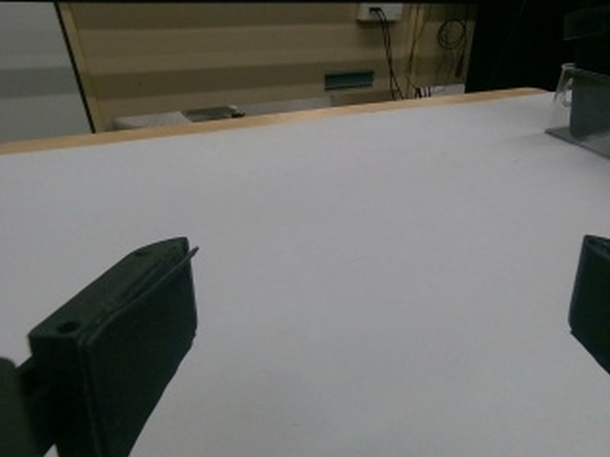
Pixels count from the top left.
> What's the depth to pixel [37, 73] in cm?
121 cm.
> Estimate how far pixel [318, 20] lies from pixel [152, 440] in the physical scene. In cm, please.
151 cm.
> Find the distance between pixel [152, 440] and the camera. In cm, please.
16 cm.
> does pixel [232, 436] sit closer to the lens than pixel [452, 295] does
Yes.
